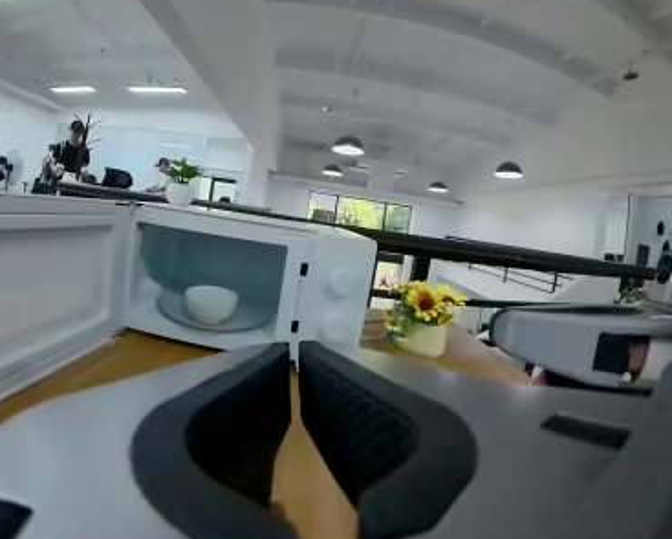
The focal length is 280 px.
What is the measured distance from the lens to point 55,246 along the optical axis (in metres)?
0.250

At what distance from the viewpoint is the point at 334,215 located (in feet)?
19.305

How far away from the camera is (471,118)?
459.8 centimetres

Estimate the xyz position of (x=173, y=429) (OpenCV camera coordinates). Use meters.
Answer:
(-0.035, 0.038, 0.053)

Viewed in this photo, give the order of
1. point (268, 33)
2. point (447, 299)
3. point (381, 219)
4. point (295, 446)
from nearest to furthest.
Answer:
point (295, 446)
point (447, 299)
point (268, 33)
point (381, 219)

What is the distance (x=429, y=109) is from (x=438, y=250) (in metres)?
4.735

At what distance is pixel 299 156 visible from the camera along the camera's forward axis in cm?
561.4

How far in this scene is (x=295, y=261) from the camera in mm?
463

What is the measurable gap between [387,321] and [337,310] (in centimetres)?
22.8

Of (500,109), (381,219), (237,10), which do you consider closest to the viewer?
(237,10)

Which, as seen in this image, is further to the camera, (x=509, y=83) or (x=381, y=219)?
(x=381, y=219)

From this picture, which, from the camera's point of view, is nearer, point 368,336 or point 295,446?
point 295,446

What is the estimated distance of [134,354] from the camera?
39.7cm

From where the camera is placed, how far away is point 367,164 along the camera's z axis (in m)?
5.848

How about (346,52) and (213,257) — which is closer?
(213,257)

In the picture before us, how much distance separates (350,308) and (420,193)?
6315 millimetres

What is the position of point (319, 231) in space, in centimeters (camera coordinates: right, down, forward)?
(-2.7, -6.2, 45.5)

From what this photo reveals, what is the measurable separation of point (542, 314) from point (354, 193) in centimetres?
596.8

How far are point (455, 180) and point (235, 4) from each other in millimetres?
5949

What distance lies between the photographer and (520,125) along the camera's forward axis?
4.528 meters

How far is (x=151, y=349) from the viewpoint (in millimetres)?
430

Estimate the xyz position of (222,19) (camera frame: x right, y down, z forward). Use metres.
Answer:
(-0.897, -2.064, 1.585)

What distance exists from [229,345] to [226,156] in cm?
510.0
